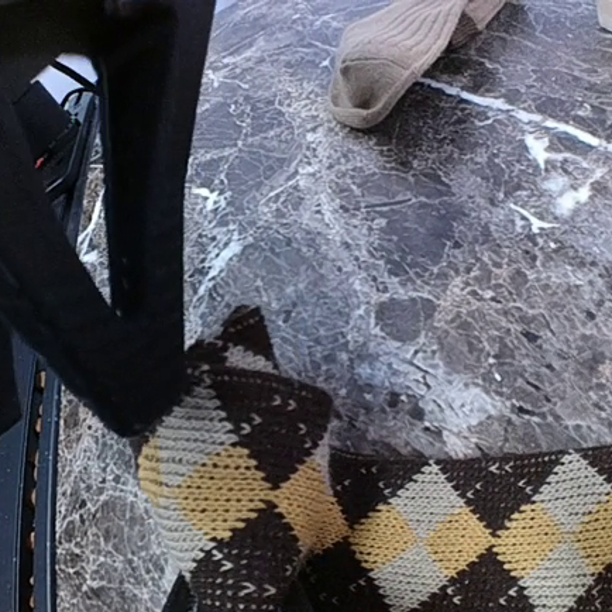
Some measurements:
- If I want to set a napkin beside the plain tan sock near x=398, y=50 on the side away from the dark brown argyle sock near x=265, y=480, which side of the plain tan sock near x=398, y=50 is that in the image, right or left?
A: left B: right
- B
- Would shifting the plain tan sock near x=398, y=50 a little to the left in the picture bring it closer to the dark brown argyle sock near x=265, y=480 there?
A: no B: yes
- B
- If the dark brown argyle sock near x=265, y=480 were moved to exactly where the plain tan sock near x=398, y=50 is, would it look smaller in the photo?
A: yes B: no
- A
